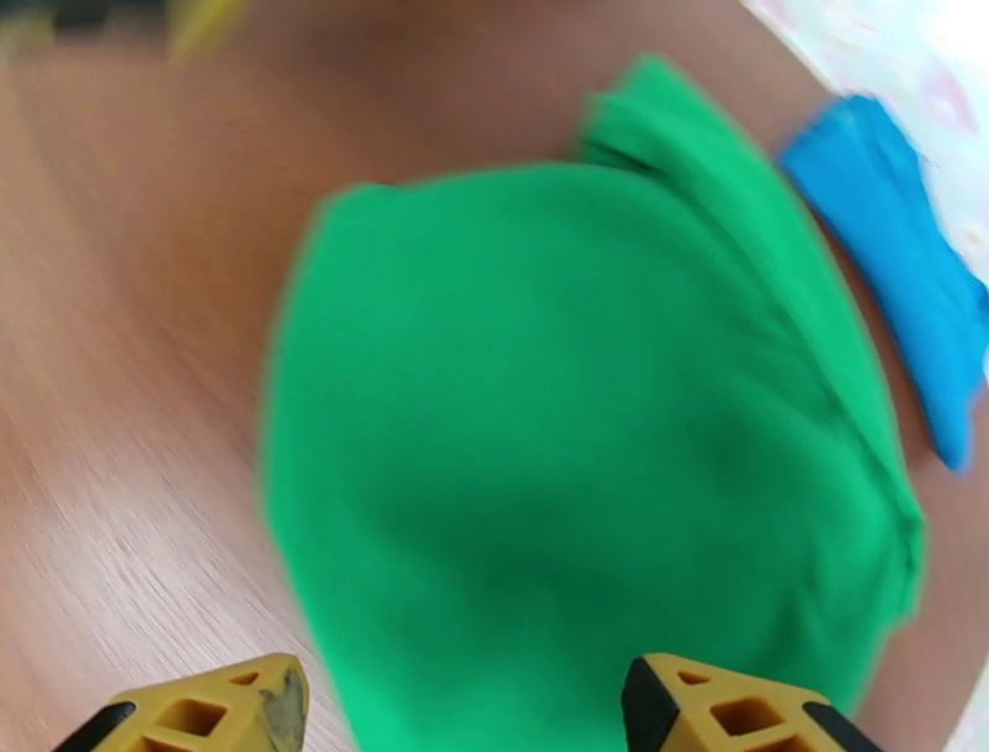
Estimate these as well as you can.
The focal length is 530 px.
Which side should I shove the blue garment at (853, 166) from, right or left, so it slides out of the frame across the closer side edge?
left
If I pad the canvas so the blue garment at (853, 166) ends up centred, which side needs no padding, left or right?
left
